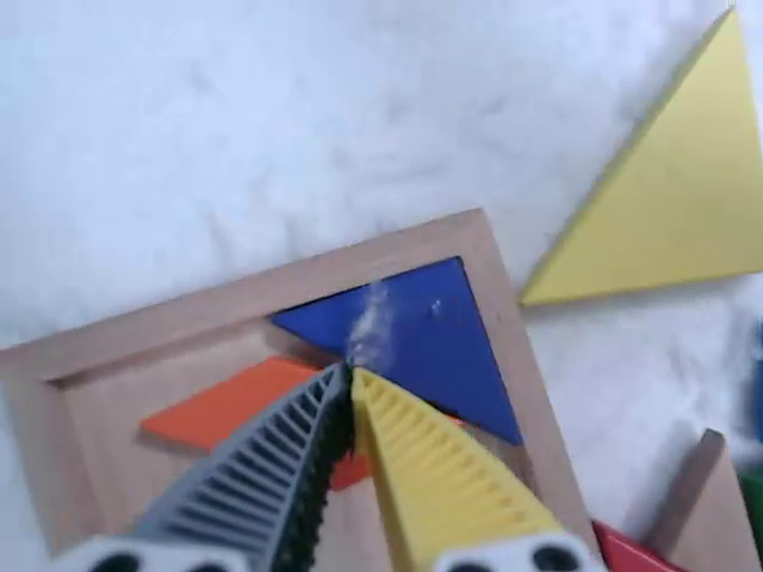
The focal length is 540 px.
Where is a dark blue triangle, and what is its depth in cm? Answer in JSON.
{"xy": [427, 344], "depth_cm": 11.6}
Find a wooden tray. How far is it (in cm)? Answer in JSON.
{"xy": [80, 386], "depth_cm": 11.9}
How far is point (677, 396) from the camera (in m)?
0.129
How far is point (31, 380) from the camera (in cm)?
11.6
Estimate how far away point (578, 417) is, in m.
0.128
